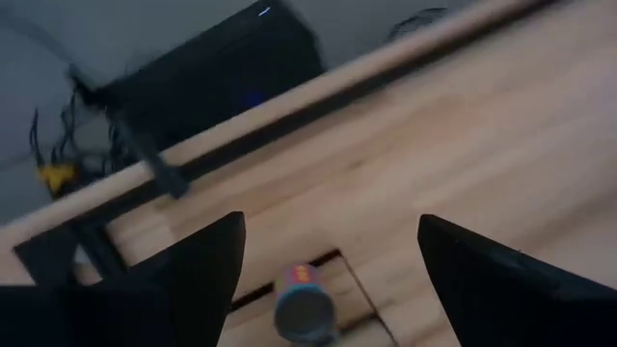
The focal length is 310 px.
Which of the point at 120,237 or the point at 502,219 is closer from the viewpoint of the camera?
the point at 120,237

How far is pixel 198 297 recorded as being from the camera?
0.070 m

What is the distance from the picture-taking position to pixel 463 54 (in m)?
0.356

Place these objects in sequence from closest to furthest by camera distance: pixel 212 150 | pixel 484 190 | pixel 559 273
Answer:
pixel 559 273 < pixel 212 150 < pixel 484 190

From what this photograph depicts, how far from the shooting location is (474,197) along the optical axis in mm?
383

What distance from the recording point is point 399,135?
1.185 ft

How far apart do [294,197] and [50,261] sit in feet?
0.831

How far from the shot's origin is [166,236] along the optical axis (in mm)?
345

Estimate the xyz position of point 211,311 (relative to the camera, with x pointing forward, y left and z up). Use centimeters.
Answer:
(7.7, 2.5, -3.4)

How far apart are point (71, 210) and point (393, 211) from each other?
34.8 centimetres

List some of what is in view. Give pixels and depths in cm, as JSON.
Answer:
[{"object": "can", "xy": [304, 304], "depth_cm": 30.7}]

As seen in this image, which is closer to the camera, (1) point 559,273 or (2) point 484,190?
(1) point 559,273

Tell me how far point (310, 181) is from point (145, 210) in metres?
0.184

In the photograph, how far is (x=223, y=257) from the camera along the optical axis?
0.083m

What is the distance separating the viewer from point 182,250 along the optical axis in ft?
0.242

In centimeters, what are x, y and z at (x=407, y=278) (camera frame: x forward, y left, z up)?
(38.7, -12.0, -12.7)

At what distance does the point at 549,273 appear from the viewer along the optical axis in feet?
0.215
